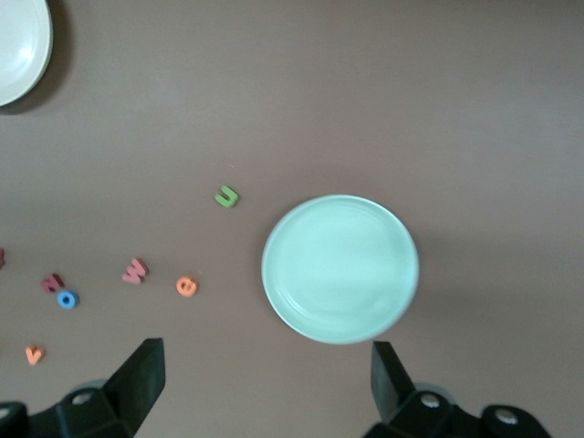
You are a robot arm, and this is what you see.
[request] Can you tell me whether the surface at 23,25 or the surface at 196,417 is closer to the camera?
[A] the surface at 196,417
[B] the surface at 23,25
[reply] [B] the surface at 23,25
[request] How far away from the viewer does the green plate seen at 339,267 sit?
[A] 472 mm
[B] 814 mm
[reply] [A] 472 mm
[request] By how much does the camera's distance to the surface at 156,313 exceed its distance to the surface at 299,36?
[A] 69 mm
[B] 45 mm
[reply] [A] 69 mm
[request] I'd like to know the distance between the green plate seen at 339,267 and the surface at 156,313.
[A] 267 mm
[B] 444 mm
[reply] [A] 267 mm
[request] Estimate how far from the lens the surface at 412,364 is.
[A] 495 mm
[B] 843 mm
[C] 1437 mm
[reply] [A] 495 mm
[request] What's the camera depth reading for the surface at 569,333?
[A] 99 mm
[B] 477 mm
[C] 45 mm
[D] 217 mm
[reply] [B] 477 mm
